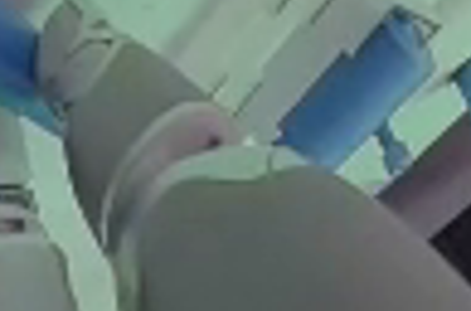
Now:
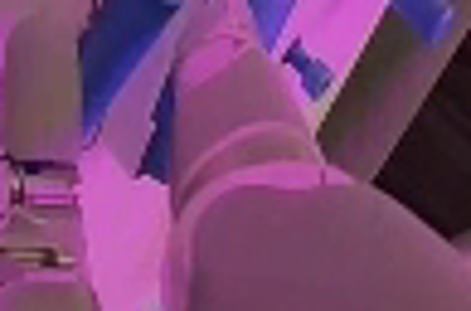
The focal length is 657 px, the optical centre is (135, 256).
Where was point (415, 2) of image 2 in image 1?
out of view
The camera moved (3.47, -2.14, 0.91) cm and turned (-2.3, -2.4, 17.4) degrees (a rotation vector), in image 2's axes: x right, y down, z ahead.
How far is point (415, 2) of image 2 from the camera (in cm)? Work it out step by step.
In image 1: out of view, so can't triangulate
Depth by eye ~ 24.1 cm
